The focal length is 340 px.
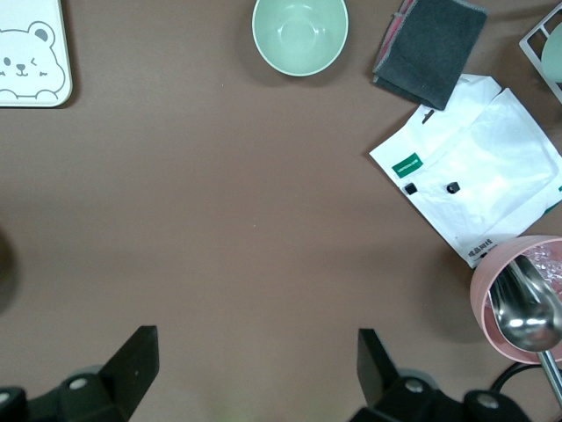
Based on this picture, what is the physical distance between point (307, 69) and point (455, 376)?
58.6 centimetres

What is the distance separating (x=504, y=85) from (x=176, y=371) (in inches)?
27.55

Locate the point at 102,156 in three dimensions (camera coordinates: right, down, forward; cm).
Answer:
(-27.1, -8.3, 50.5)

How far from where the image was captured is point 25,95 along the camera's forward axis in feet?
1.57

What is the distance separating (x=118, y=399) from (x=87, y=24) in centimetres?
51.9

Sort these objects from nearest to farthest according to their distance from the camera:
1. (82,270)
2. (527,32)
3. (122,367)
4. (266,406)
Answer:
(122,367) < (527,32) < (82,270) < (266,406)

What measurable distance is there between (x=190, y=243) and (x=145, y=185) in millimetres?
113

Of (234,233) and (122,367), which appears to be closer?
(122,367)

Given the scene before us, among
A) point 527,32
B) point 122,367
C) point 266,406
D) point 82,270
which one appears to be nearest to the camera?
point 122,367

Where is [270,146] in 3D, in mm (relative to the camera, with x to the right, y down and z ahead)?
(-18, -98, 506)

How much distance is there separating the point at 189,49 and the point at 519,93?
1.576 ft

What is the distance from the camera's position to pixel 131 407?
0.12 m

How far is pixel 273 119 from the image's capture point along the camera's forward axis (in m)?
0.50

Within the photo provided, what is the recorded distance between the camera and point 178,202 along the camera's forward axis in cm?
52.4

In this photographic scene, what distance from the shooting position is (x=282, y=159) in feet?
1.68

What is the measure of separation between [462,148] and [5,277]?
0.75 meters

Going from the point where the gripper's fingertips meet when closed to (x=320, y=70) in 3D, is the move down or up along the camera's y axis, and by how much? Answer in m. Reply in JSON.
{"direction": "up", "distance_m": 0.242}

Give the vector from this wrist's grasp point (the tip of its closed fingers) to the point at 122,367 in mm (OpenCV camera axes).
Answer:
(-45, -6, -48)

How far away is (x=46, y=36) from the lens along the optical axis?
1.521 ft

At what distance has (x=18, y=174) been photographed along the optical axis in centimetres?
50.9

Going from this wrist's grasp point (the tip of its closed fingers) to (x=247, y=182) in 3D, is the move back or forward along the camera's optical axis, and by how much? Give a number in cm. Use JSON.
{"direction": "forward", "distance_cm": 35.5}

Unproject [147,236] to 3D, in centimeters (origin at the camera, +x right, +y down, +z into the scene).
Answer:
(-21.4, 3.9, 53.7)

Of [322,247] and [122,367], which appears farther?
[322,247]

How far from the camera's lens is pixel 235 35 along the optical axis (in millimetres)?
468

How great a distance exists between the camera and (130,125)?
1.624 feet

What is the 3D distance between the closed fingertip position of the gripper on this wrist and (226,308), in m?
0.43
